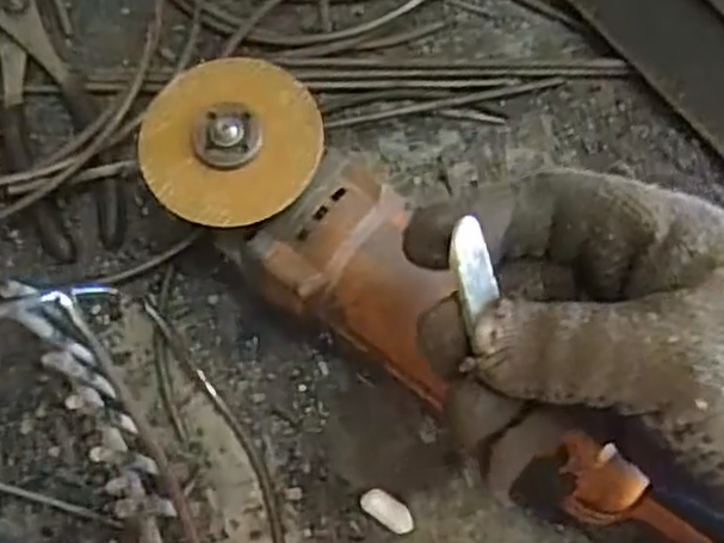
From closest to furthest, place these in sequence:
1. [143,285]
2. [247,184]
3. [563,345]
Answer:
[563,345] < [247,184] < [143,285]

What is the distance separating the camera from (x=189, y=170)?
1.137 feet

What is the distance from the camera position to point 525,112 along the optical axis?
17.71 inches

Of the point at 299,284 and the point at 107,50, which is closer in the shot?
the point at 299,284

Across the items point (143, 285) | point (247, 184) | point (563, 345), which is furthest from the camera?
point (143, 285)

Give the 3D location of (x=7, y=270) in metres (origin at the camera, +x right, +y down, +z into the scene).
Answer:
(-0.179, -0.001, 0.421)

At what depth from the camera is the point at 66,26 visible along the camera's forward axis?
1.533 ft

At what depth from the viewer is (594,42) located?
1.520ft

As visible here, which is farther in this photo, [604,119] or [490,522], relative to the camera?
[604,119]

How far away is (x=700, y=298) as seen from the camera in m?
0.232

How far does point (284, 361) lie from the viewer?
1.338ft

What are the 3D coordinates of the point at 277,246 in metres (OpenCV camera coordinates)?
(-0.036, -0.011, 0.354)

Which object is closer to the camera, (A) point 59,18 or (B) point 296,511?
(B) point 296,511

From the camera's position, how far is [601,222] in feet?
0.817

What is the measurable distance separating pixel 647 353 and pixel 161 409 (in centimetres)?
24.6

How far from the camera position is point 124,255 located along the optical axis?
1.399 ft

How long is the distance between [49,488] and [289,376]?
0.121 meters

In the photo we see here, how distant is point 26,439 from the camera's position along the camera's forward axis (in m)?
0.389

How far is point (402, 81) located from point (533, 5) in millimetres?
89

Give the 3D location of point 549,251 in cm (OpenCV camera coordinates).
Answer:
(5.7, -0.6, 26.0)

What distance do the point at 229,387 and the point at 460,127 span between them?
18.2 cm

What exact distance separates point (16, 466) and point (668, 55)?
1.233ft
